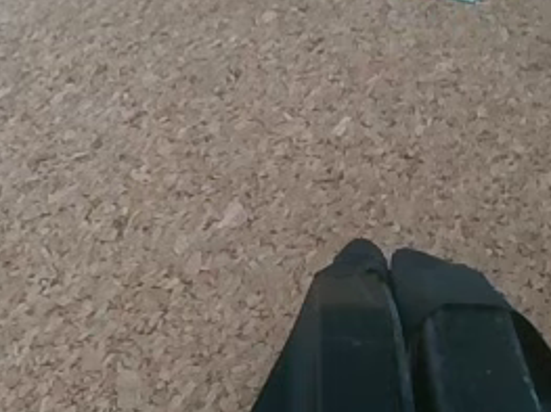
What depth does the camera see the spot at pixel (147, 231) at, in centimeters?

12.4 centimeters

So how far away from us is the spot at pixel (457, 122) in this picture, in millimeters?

133 millimeters

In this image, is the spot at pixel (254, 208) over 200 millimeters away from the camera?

no

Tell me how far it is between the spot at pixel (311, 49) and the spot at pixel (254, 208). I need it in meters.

0.041 meters

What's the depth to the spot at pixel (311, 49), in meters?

0.151 meters

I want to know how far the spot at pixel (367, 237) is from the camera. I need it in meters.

0.118 meters

